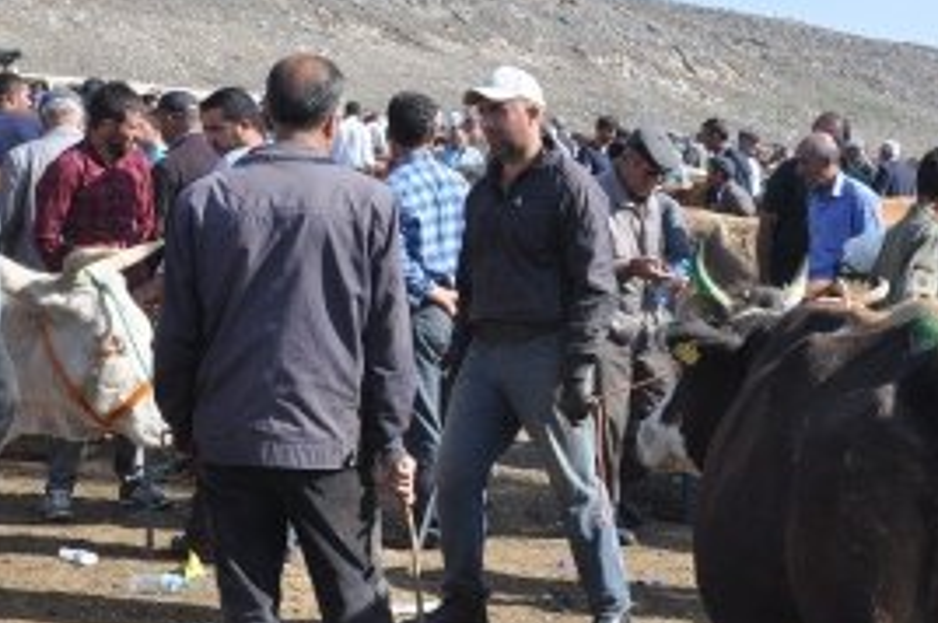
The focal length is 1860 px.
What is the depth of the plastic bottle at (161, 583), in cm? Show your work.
Edge pixels: (128, 587), (188, 582)
True span ≈ 27.0 cm
Span in the image = √((188 - 128)² + (587 - 582)²) = 60 px
Distance = focal length · true span / span in the image = 1860 · 27.0 / 60 = 837.0 cm
